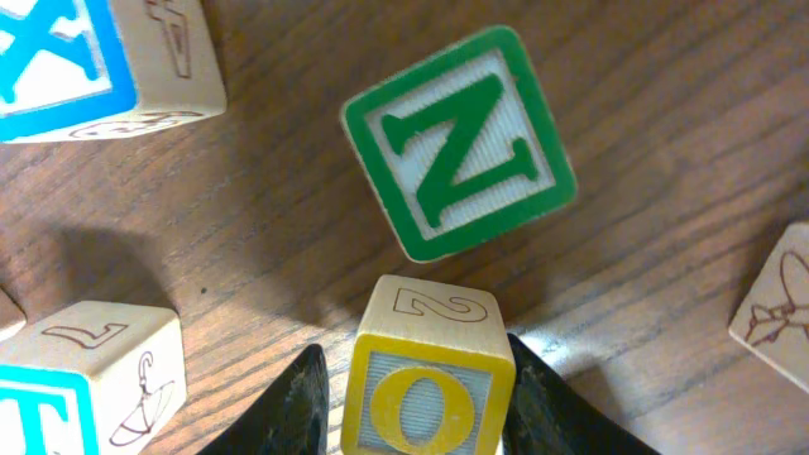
<question>How wide is the block near (450,130), so I know how far to open the claw?</question>
<answer>2.9 cm</answer>
